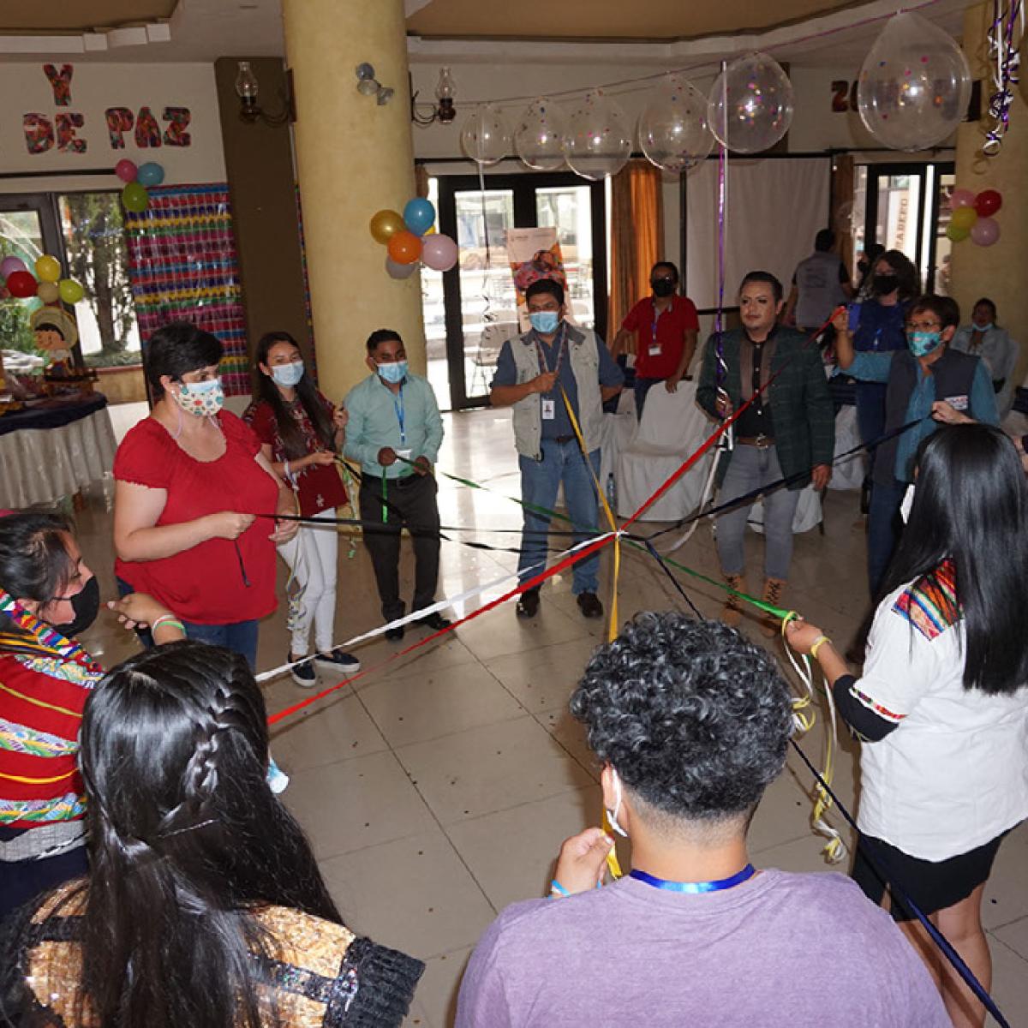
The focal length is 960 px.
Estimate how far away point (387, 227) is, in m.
6.145
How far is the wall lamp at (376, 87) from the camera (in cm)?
602.0
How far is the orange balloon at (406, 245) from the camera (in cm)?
610.2
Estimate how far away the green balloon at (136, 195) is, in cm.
971.1
